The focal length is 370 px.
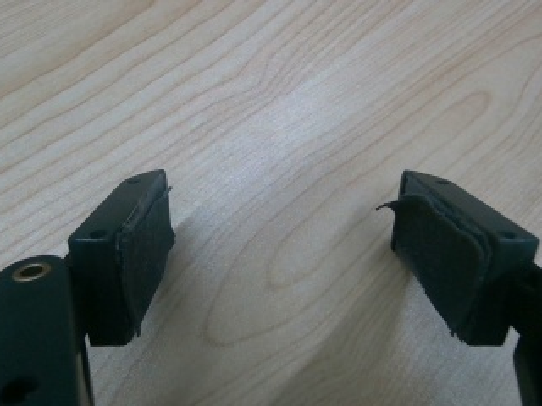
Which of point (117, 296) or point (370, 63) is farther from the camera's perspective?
point (370, 63)

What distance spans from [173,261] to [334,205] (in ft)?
0.168

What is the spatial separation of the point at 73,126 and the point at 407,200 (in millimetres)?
111

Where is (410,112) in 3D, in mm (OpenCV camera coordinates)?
(49, -32, 132)

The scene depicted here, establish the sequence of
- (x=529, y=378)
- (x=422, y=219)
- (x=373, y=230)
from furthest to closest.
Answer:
(x=373, y=230)
(x=422, y=219)
(x=529, y=378)

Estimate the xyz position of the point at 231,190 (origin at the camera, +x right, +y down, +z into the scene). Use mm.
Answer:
(-13, -4, 116)

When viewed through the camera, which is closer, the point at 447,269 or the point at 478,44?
the point at 447,269

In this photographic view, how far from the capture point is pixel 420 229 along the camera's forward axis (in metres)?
0.084

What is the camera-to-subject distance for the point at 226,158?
0.121 metres

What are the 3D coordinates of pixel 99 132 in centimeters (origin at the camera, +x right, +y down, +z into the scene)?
(-5.9, -2.4, 12.4)

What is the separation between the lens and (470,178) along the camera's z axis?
0.394ft

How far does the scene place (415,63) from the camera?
0.143 m

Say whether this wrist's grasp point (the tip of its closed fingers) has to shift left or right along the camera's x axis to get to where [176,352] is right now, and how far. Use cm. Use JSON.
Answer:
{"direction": "left", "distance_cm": 3.0}

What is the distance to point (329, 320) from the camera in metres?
0.100

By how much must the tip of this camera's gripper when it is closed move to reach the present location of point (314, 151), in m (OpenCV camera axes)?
(0.009, -0.019, 0.012)

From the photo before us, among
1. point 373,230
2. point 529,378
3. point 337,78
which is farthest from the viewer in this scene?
point 337,78

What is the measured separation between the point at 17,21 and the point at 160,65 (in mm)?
67

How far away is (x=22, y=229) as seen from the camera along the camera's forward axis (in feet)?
0.352

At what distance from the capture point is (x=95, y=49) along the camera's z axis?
142 mm

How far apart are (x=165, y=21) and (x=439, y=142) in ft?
0.384

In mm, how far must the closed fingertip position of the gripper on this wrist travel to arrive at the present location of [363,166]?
30

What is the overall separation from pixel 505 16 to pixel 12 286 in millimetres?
195

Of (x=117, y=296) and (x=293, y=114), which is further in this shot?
(x=293, y=114)

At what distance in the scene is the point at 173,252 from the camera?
0.349ft

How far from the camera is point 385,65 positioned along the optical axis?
142 millimetres

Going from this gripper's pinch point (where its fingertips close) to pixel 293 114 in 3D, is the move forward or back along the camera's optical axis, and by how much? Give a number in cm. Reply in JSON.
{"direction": "forward", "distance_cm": 1.8}

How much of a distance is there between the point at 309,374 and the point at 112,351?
5.2 centimetres
